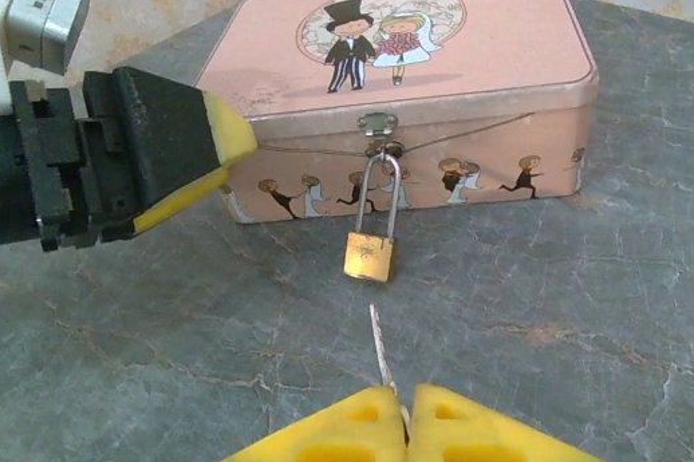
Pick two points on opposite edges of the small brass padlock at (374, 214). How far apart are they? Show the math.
Real size ~ 7.5 cm
Opposite edges: (367, 278), (383, 151)
Size in the image = sqrt((383 - 367)**2 + (278 - 151)**2) = 128 px
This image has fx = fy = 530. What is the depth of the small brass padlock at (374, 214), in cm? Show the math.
Distance = focal length * real size / size in the image = 530 * 7.5 / 128 = 31.1 cm
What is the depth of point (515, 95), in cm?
27.9
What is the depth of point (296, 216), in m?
0.354
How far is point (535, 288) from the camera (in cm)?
29.2
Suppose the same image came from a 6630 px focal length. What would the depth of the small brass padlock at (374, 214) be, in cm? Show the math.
Distance = focal length * real size / size in the image = 6630 * 7.5 / 128 = 388.5 cm
